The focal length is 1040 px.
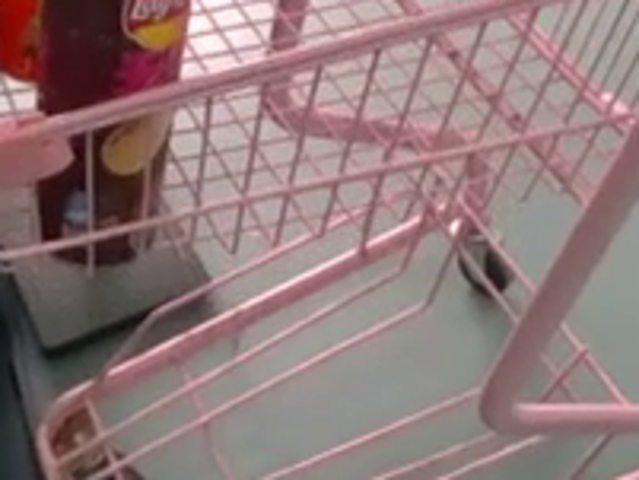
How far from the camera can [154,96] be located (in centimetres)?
45.6

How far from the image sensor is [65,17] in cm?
43.6

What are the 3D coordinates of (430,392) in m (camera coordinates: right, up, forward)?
(0.126, -0.179, 1.251)

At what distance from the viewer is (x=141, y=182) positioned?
20.17 inches

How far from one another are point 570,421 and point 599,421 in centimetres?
3.9

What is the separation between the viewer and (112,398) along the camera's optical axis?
118.6cm

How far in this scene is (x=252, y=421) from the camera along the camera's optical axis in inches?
47.77

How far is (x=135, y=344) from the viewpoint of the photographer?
1.247 meters

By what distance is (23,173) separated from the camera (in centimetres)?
45.8

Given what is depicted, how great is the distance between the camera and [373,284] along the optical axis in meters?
1.320

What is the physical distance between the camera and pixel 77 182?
19.36 inches

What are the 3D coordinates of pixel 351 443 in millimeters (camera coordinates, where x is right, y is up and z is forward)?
(32, -229, 1198)

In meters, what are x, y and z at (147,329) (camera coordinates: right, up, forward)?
(-0.211, -0.108, 1.269)
